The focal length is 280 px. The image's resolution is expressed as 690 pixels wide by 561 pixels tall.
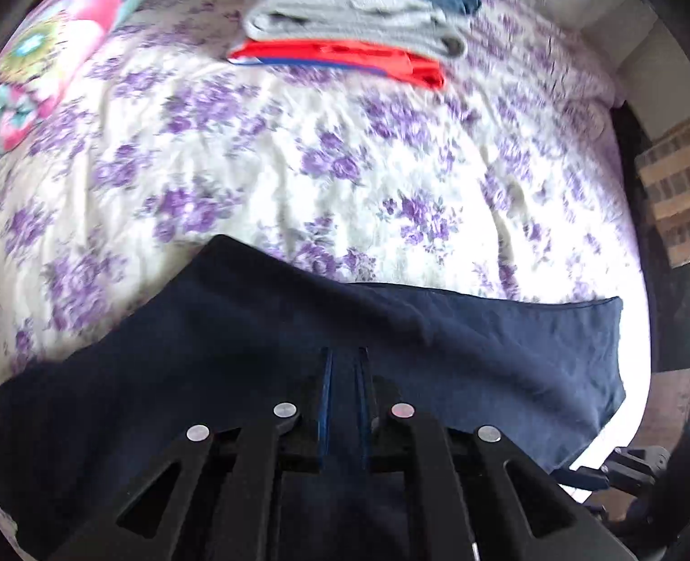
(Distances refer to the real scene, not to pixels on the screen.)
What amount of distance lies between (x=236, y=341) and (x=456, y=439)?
0.120 m

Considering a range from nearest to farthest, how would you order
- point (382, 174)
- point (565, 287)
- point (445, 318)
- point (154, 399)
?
point (154, 399), point (445, 318), point (382, 174), point (565, 287)

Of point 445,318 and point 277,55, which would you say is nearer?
point 445,318

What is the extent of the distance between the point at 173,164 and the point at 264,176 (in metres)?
0.077

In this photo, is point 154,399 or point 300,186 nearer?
point 154,399

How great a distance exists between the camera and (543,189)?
0.274 metres

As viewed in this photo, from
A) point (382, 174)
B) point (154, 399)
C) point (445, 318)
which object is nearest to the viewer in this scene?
point (154, 399)

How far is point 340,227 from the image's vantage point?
0.192m

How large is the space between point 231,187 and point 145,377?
0.458ft

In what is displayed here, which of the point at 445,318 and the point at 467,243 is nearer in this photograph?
the point at 445,318

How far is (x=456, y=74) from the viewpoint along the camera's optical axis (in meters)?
0.289

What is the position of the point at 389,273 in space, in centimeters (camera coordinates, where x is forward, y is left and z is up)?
(19.3, -3.1, 0.5)

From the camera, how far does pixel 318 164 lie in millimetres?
200

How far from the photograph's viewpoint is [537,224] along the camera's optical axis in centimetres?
25.3

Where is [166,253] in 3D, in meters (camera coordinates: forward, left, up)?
(0.160, 0.121, 0.019)

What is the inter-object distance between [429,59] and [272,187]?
0.819 feet

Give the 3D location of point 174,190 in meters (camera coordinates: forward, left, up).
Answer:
(0.169, 0.124, 0.067)

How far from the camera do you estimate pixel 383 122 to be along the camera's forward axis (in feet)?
0.738

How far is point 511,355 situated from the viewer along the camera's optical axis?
18.4 centimetres

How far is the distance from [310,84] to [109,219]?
0.212m

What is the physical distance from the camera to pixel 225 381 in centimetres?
13.4

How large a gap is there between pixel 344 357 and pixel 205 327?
0.080m

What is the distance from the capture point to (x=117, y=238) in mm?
151
